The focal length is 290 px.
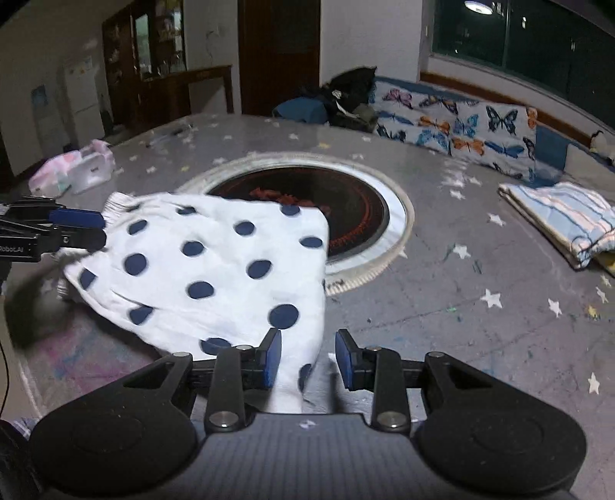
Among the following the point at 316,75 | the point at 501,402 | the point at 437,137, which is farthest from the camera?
the point at 316,75

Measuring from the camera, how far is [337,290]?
231 millimetres

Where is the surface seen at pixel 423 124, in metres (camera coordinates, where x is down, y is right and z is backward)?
(-0.883, 0.720, -1.531)

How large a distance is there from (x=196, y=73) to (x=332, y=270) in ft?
8.682

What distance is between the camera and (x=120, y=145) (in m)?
0.578

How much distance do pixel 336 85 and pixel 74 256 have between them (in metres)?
2.044

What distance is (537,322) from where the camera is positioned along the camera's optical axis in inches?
7.84

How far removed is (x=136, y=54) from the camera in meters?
2.642

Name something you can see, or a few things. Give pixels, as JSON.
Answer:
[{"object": "folded cloth", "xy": [565, 219]}]

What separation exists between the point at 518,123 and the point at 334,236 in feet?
5.922

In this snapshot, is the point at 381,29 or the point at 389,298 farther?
the point at 381,29

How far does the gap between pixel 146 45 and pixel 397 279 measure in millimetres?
4460

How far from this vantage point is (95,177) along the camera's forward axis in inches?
15.36

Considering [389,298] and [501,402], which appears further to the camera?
[389,298]

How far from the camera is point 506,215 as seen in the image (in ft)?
1.107

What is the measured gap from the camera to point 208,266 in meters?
0.212

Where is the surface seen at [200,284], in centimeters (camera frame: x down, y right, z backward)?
(1.4, -7.9, -19.9)

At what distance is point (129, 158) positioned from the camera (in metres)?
0.490
